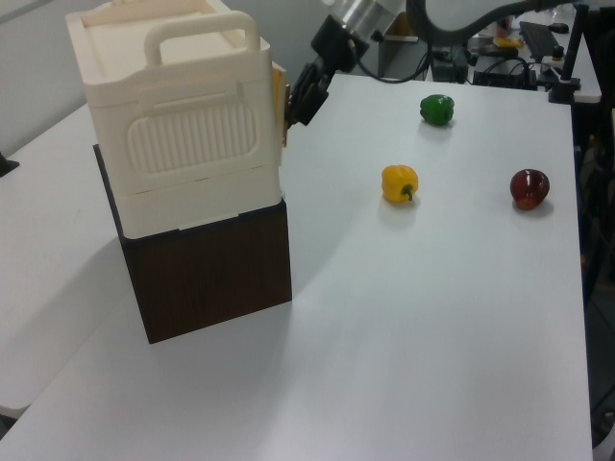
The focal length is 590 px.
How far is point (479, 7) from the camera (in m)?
0.707
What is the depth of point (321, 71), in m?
0.847
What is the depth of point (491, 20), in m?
0.720
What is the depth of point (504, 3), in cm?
70.9
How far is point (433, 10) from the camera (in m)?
0.710
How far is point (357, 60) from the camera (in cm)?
85.7
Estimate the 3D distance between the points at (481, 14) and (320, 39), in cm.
23.4
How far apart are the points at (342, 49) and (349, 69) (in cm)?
3.5
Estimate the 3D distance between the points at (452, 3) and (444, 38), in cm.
4.4
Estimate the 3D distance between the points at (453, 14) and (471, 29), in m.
0.033
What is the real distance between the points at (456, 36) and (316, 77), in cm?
21.4
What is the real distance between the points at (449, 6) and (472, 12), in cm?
3.0
